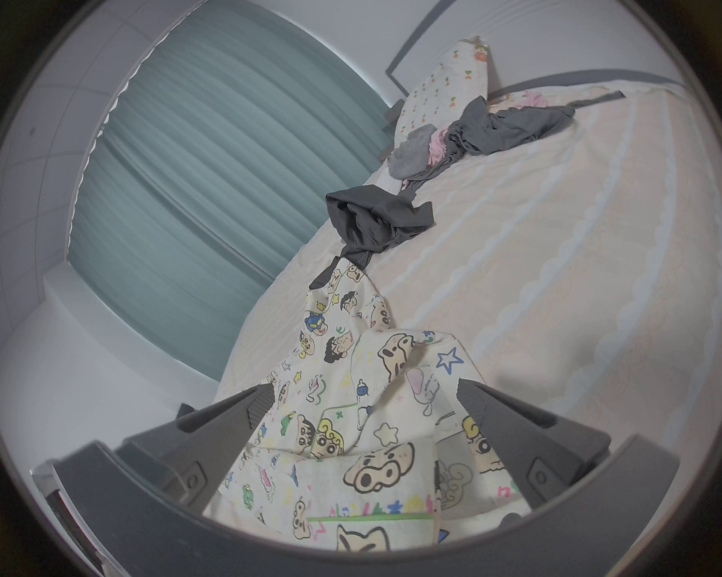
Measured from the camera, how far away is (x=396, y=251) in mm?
338

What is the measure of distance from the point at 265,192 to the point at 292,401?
1.49 metres

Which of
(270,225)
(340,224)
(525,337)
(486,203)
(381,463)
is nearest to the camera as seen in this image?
(381,463)

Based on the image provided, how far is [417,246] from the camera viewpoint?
30.0 cm

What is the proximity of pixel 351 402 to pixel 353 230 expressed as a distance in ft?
0.98

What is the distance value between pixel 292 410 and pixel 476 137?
0.59 meters

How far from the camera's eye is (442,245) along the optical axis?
257 millimetres

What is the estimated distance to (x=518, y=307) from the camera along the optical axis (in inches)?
5.34

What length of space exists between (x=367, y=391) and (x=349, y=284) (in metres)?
0.20

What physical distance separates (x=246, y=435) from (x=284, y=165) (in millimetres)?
1597

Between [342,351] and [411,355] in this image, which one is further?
[342,351]

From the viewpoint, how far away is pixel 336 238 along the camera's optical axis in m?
0.70

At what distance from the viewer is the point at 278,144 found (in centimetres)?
114.3

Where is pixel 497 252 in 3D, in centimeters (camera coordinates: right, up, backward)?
(14.7, 3.9, -18.2)

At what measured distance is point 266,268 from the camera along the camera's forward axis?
1.54 metres

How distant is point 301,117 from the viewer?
1.08 m

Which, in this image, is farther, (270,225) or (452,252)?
(270,225)

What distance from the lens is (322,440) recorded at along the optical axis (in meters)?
0.17

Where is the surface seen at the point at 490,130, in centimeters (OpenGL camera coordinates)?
(23.9, 29.1, -25.2)

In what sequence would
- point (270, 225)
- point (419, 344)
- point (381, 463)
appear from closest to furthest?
1. point (381, 463)
2. point (419, 344)
3. point (270, 225)

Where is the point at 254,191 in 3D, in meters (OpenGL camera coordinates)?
(-0.796, 0.730, -1.256)

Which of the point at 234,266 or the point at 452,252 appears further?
the point at 234,266

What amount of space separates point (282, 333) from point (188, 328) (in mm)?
1964
